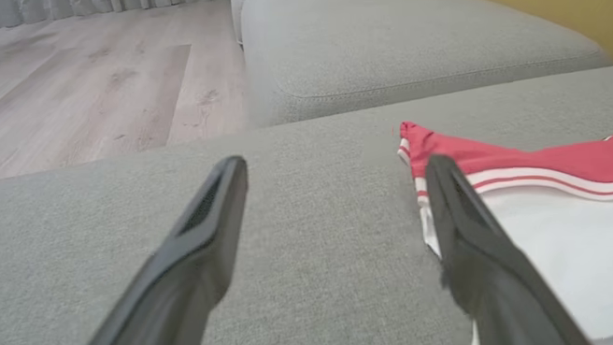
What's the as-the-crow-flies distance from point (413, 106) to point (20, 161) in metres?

1.3 meters

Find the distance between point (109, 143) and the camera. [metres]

1.3 meters

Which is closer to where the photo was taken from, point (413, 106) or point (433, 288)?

Point (433, 288)

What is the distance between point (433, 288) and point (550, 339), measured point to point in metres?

0.2 meters

